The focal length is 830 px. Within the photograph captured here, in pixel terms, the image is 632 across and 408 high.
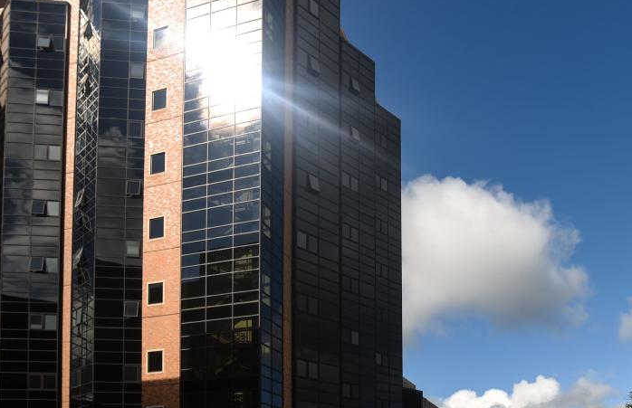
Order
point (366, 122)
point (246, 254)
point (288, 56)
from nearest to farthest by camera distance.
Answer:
point (246, 254) → point (288, 56) → point (366, 122)

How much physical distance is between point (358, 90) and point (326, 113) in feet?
23.1

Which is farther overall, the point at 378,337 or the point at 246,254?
the point at 378,337

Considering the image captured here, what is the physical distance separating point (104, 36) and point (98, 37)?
0.84 meters

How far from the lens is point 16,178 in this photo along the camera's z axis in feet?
194

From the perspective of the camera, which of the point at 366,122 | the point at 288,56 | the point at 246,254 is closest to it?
the point at 246,254

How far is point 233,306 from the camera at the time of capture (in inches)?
1865

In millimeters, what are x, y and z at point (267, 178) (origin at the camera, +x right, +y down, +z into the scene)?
(-2827, -1485, 49759)

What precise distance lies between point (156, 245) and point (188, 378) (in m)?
8.61

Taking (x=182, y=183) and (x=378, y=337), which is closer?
(x=182, y=183)

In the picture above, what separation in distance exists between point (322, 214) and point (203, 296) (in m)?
12.2

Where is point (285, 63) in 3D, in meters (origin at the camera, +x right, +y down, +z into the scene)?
(-1.94, -9.25, 55.64)

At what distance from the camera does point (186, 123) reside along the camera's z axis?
171 ft

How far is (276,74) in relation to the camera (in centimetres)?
5340

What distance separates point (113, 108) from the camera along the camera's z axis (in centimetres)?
5425

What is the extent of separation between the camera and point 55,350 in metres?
56.0

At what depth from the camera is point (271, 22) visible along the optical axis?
53.3 m

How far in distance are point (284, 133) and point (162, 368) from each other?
54.2 feet

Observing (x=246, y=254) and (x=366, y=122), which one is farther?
(x=366, y=122)

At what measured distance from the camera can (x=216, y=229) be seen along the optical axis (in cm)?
4903

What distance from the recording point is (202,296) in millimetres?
48390

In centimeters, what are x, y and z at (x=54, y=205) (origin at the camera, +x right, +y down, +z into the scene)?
(-1772, 18, 5861)

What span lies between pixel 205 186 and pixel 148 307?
799cm
